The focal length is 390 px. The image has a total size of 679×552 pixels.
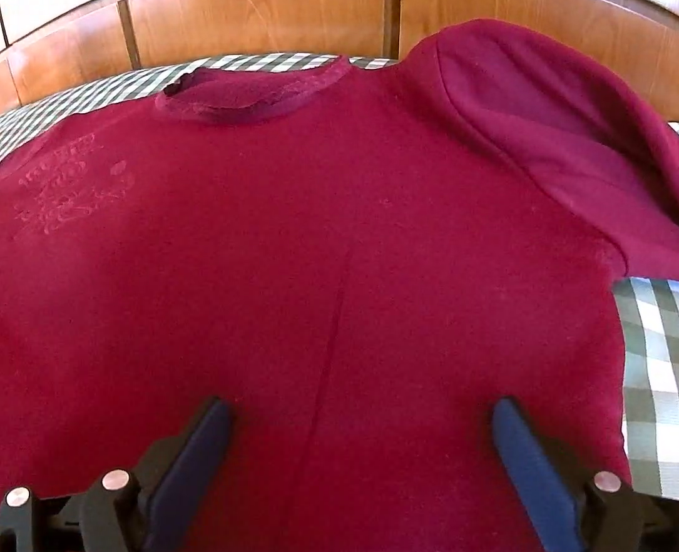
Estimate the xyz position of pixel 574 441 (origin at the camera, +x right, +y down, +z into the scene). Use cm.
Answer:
(6.6, 4.6, 8.6)

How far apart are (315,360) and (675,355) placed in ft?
0.47

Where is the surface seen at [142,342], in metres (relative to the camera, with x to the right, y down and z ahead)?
(-0.067, 0.022, 0.117)

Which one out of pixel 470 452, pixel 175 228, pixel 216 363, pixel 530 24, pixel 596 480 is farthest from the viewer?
pixel 530 24

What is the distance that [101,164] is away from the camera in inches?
7.83

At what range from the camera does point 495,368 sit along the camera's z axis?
0.349 ft

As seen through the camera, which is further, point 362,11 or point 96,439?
point 362,11

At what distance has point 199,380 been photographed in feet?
0.35

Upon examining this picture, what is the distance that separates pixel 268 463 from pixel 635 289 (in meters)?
0.16

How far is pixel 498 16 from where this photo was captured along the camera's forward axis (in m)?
0.30

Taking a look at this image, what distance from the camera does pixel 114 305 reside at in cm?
12.8

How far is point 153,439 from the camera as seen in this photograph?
94 mm

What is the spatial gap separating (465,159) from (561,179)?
48mm

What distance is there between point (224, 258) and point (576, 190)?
0.16 metres

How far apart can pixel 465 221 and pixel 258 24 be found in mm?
388

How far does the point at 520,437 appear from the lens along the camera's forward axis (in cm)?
7.8

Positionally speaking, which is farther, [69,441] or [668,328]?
[668,328]

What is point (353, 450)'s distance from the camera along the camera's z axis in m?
0.09

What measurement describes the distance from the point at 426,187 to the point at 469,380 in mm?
87

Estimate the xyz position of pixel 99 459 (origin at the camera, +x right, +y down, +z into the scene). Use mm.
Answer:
(-72, 53, 88)

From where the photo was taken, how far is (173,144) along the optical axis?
0.20 m

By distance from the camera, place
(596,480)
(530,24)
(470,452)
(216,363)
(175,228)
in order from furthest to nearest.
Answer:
(530,24)
(175,228)
(216,363)
(470,452)
(596,480)

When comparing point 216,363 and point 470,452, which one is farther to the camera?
point 216,363
